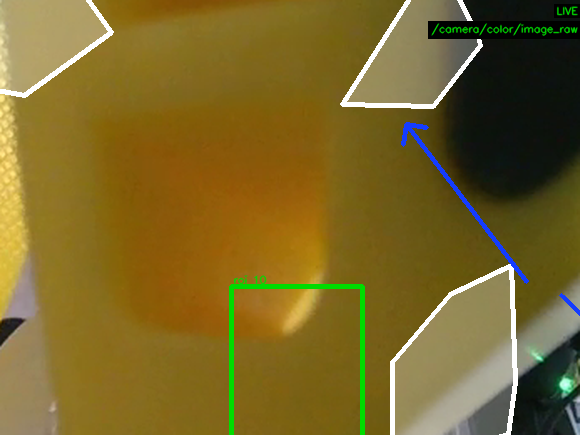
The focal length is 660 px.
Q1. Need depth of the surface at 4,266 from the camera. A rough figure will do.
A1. 67mm.

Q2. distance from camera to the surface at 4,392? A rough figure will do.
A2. 61mm.

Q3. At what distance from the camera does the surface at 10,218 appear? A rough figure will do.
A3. 67mm.

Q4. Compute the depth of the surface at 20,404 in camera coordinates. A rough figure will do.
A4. 59mm.

